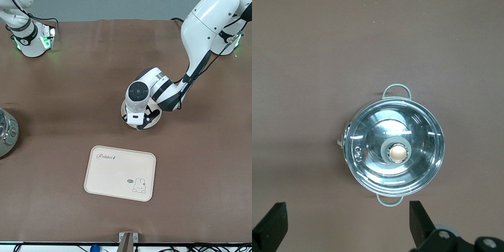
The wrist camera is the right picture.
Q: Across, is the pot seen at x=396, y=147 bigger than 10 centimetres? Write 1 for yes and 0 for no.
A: 1
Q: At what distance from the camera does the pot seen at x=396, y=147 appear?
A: 45.2 centimetres
